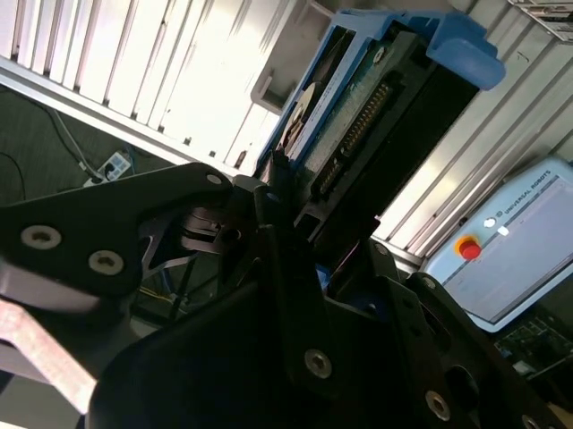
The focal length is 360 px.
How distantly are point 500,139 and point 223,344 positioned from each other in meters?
0.567

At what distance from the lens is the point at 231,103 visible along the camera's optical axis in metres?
0.488

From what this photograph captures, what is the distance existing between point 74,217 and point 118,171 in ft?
4.895

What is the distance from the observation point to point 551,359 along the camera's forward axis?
1.886 metres

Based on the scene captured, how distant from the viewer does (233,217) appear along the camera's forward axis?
0.112 m

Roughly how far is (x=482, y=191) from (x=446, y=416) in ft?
1.859

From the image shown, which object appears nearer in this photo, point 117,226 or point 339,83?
point 117,226

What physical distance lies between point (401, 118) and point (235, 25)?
406mm

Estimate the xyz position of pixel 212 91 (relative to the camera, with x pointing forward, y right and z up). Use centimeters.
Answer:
(48.0, -9.8, 16.4)

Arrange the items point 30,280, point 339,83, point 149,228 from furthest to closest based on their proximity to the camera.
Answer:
point 339,83
point 149,228
point 30,280

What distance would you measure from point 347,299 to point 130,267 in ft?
0.236

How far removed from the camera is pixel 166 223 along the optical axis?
9.5 cm

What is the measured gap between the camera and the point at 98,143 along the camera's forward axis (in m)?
1.384

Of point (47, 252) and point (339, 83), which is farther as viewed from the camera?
point (339, 83)

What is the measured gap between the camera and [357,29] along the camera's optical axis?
0.156 metres

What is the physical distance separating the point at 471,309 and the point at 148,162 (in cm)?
123.3

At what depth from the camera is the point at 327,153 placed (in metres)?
0.127

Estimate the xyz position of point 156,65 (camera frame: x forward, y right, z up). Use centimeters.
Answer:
(46.4, -16.9, 19.4)

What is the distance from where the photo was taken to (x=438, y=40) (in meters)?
0.090

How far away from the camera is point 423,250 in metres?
0.614

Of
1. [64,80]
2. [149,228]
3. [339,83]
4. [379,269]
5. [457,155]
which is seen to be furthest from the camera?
[457,155]

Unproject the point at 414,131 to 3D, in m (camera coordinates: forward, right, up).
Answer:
(0.103, 0.038, 0.024)

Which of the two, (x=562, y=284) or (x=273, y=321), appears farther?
(x=562, y=284)
